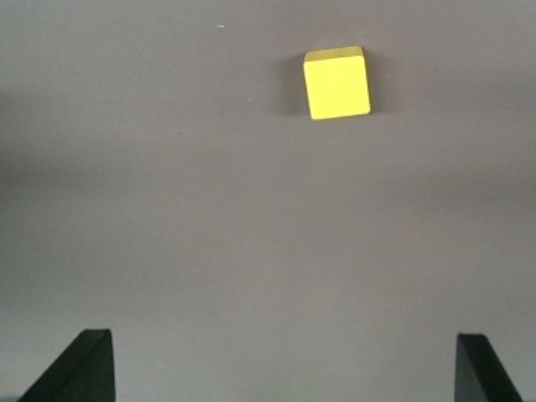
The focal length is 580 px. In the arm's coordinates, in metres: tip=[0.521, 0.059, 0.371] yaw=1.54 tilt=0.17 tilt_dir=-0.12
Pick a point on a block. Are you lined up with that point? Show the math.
Block: at (336, 85)
Going straight down, the gripper lands at: (317, 96)
Offset right in the picture ≈ 0.016 m
Offset up in the picture ≈ 0.009 m
Picture right, in the arm's axes = (cos(yaw), sin(yaw)) = (cos(1.54), sin(1.54)) = (0.031, 1.000)
Picture up, in the arm's axes = (-sin(yaw), cos(yaw)) = (-1.000, 0.031)
Move = offset right × picture right + offset up × picture up = 0.016 × (0.031, 1.000) + 0.009 × (-1.000, 0.031) = (-0.009, 0.016) m
New position = tip + move = (0.521, 0.059) + (-0.009, 0.016) = (0.512, 0.075) m
Length of the move = √((-0.009)² + 0.016²) = 0.018 m
Lined up (within 0.02 m)? 0.018 < 0.02, so yes
